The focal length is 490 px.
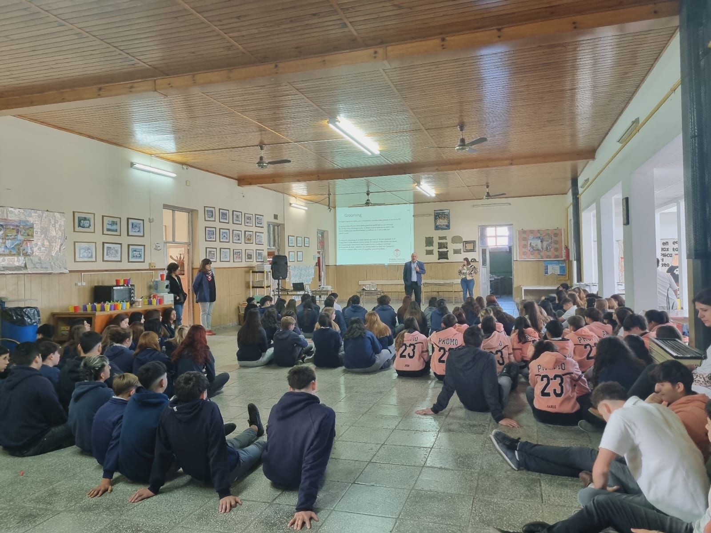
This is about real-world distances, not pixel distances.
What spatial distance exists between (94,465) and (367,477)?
1.98m

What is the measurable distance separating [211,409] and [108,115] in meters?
5.76

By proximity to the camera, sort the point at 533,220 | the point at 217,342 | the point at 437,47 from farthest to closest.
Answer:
1. the point at 533,220
2. the point at 217,342
3. the point at 437,47

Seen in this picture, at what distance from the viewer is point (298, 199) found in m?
15.4

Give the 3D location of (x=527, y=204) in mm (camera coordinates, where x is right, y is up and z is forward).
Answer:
(5849, 2126, 16531)

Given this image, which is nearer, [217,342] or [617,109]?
[617,109]

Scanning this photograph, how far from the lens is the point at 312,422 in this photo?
110 inches

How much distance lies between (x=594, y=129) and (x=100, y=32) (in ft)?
25.0

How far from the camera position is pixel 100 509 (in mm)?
2814

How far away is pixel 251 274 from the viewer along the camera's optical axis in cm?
1259

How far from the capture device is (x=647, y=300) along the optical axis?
6.89 metres

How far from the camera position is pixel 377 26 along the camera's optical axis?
4.61 m

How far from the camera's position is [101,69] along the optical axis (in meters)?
5.48

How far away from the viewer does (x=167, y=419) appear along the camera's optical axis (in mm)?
2891

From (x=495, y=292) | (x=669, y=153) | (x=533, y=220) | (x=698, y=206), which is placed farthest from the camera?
(x=495, y=292)

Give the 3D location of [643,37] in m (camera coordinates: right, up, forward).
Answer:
(2.91, 2.32, 4.91)

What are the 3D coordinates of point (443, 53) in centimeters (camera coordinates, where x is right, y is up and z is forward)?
(87, 211, 480)

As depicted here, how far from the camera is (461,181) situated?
43.7ft

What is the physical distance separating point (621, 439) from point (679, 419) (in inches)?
11.2

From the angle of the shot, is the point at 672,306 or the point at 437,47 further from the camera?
the point at 672,306

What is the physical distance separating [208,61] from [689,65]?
181 inches

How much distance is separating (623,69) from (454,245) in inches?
461
